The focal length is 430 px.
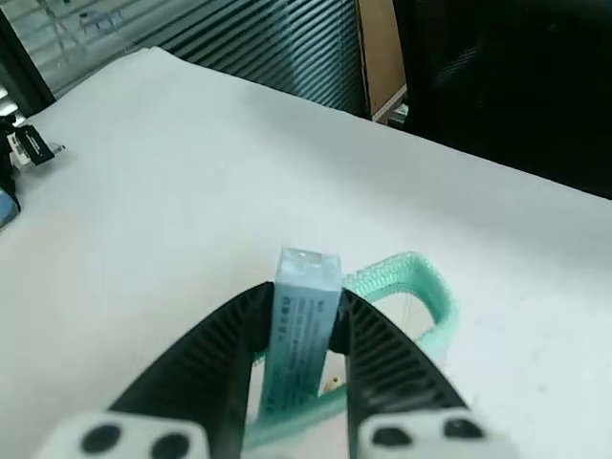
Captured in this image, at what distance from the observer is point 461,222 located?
1.285 ft

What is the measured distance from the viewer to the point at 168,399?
0.280 ft

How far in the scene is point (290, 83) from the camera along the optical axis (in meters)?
1.04

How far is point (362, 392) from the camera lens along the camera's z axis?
0.295ft

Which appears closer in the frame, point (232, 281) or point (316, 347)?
point (316, 347)

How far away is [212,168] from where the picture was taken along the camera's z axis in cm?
46.2

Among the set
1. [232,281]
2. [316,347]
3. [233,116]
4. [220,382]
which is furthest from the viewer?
[233,116]

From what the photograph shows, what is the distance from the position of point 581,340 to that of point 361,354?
293 millimetres

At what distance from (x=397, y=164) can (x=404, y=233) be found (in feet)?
0.28

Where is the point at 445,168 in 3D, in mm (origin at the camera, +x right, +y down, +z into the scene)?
(129, -61, 431)

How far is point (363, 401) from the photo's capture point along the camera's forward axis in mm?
87

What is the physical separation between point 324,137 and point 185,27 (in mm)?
442

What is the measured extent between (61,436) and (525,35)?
487mm

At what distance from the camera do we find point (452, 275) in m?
0.36

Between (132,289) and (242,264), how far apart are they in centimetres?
9.7

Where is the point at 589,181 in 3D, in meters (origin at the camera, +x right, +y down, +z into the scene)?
(0.302, -0.054, 0.478)

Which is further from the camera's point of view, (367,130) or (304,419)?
(367,130)

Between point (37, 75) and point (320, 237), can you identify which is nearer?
point (320, 237)

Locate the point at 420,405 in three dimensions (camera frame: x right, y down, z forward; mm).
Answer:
(21, 35, 85)

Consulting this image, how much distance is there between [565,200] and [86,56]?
0.65 meters

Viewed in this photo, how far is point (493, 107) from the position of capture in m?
0.51

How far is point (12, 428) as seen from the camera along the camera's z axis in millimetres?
311

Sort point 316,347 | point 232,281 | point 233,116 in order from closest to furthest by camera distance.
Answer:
point 316,347 → point 232,281 → point 233,116
